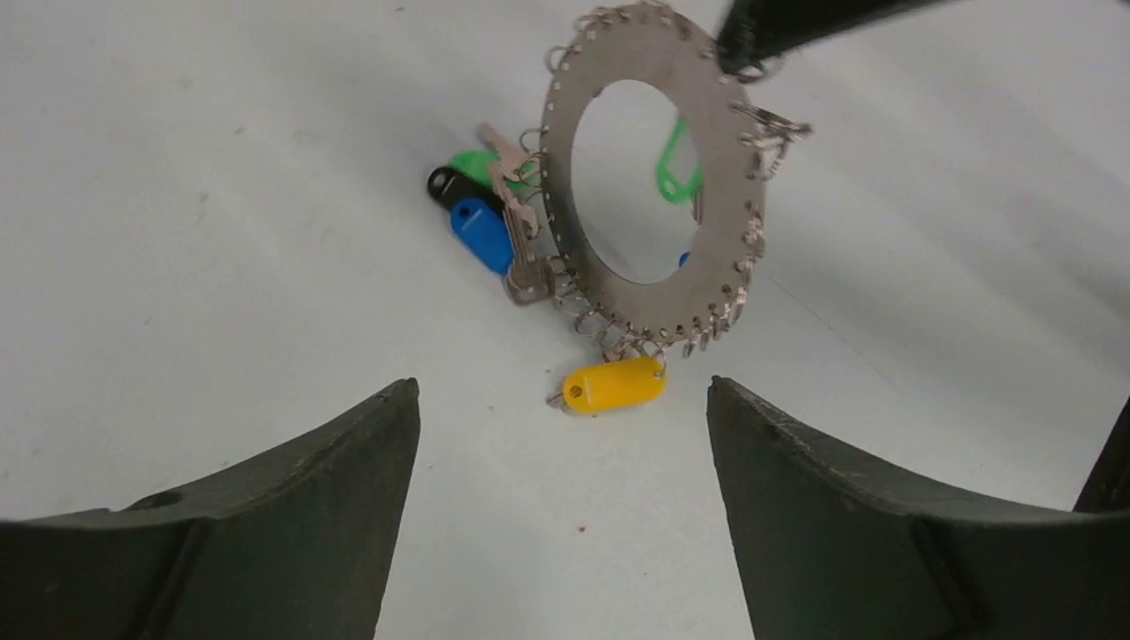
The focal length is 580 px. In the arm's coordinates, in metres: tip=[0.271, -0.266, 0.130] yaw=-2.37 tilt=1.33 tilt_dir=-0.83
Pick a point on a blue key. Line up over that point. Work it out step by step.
Blue key: at (476, 223)
Spot straight below the gripper: (537, 483)
Offset right in the picture ≈ -0.034 m
Offset up in the picture ≈ 0.127 m
Picture right, in the arm's axes = (cos(yaw), sin(yaw)) = (cos(-2.37), sin(-2.37)) = (-0.717, -0.697)
Picture up, in the arm's axes = (-sin(yaw), cos(yaw)) = (0.697, -0.717)
Move = offset right · picture right + offset up · picture up = -0.034 · (-0.717, -0.697) + 0.127 · (0.697, -0.717) = (0.113, -0.067) m
Goal = tip + move = (0.271, -0.266) + (0.113, -0.067) = (0.384, -0.333) m
Length of the move = √(0.113² + (-0.067)²) = 0.131 m
Already lined up (within 0.02 m)? 0.131 ≥ 0.02, so no
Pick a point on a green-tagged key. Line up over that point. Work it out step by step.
Green-tagged key: at (676, 163)
Spot straight below the gripper: (537, 483)
Offset right in the picture ≈ 0.079 m
Offset up in the picture ≈ 0.187 m
Picture right, in the arm's axes = (cos(yaw), sin(yaw)) = (cos(-2.37), sin(-2.37)) = (-0.717, -0.697)
Picture up, in the arm's axes = (-sin(yaw), cos(yaw)) = (0.697, -0.717)
Move = offset right · picture right + offset up · picture up = 0.079 · (-0.717, -0.697) + 0.187 · (0.697, -0.717) = (0.074, -0.189) m
Goal = tip + move = (0.271, -0.266) + (0.074, -0.189) = (0.345, -0.455) m
Length of the move = √(0.074² + (-0.189)²) = 0.203 m
Already lined up (within 0.02 m)? 0.203 ≥ 0.02, so no
